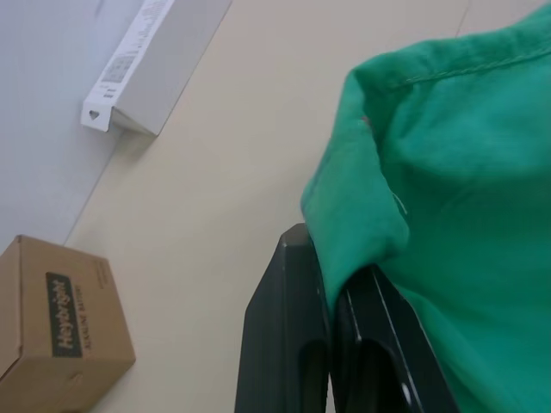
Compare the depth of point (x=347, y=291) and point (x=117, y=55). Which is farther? point (x=117, y=55)
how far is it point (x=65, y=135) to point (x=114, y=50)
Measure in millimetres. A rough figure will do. 119 mm
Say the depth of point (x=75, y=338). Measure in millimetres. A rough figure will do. 250 mm
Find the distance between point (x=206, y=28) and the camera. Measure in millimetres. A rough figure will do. 415 mm
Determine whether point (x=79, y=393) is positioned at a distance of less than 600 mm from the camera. yep
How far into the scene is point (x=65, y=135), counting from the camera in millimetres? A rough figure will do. 393 mm
